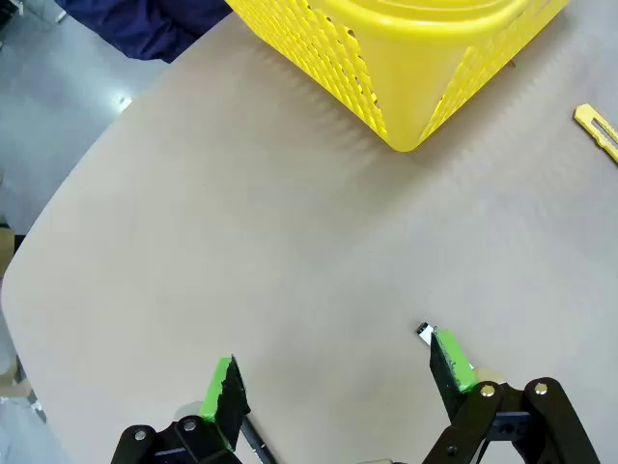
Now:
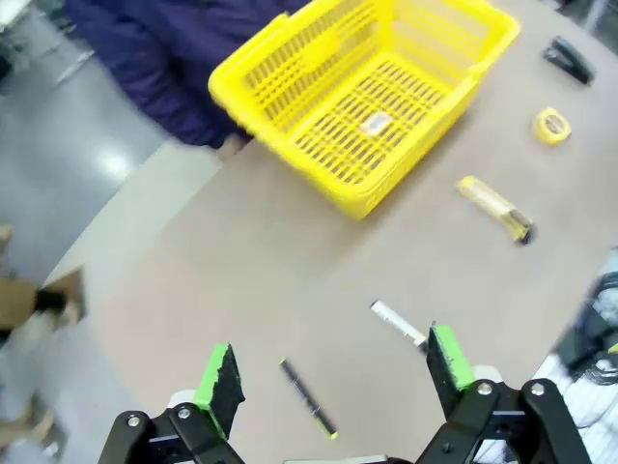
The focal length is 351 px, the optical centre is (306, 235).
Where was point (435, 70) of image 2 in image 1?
out of view
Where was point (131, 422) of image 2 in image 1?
on the gripper
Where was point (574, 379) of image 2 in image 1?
out of view
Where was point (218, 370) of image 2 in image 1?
on the gripper
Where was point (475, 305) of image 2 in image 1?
[587, 343]
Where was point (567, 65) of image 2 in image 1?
out of view
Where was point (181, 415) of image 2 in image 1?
on the gripper
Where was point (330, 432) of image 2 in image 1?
out of view
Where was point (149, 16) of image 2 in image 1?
out of view
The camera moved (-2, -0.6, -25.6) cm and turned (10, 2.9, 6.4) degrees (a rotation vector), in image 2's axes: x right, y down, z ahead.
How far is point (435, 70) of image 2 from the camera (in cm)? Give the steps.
In image 1: out of view, so can't triangulate
Estimated depth ≈ 52.9 cm
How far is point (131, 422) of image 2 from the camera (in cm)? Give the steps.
In image 1: it moves with the camera, so can't triangulate
Estimated depth ≈ 8.7 cm
